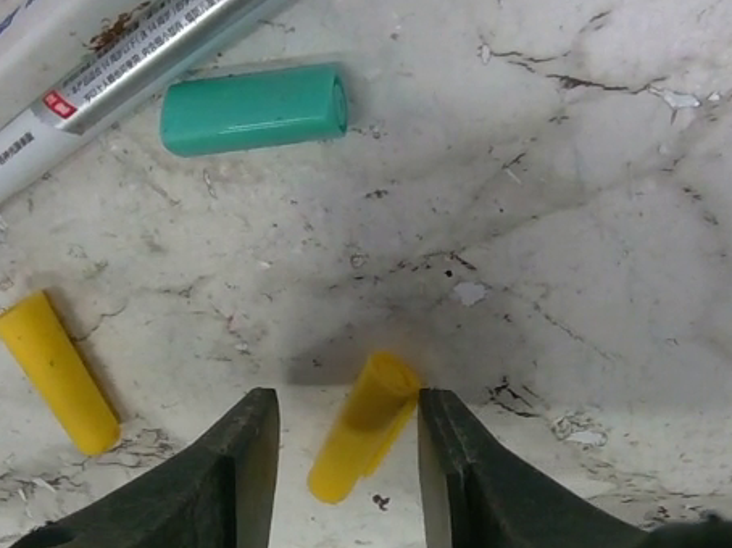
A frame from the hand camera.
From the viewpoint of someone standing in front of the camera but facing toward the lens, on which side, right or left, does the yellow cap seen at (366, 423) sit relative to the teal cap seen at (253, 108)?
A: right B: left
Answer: B: left
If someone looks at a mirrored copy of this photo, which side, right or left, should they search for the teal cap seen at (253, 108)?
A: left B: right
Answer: B: right
